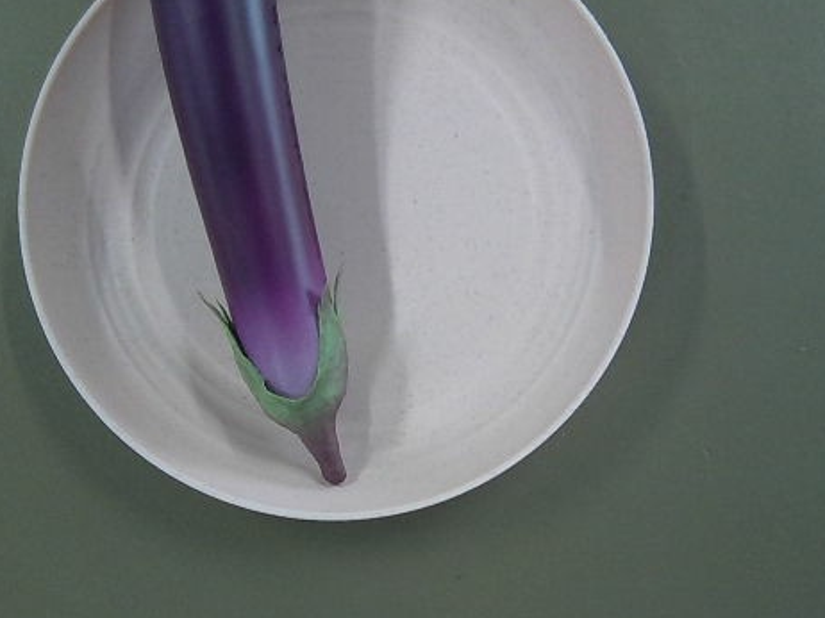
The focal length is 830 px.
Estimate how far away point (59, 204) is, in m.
0.308
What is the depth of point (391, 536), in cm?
32.3
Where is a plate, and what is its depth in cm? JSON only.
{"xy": [472, 127], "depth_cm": 32.2}
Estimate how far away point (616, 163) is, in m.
0.305
